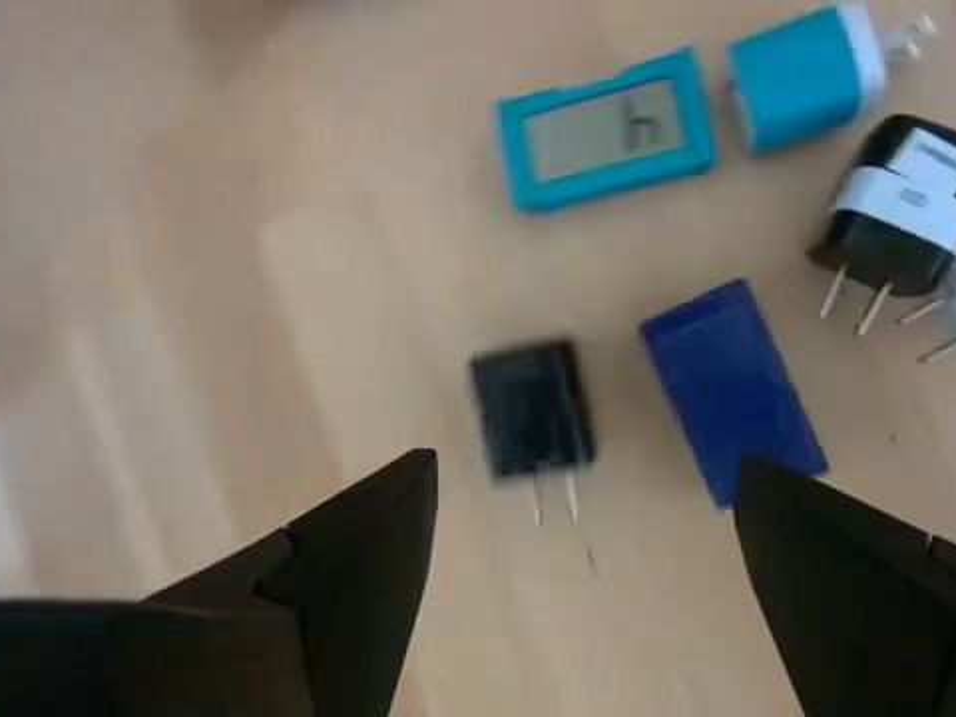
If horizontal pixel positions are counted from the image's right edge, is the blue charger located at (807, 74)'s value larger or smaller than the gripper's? smaller
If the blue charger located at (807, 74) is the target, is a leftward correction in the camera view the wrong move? yes
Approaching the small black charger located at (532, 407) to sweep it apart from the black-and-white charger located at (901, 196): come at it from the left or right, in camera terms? right
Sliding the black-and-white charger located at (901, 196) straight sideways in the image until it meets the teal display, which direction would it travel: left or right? left
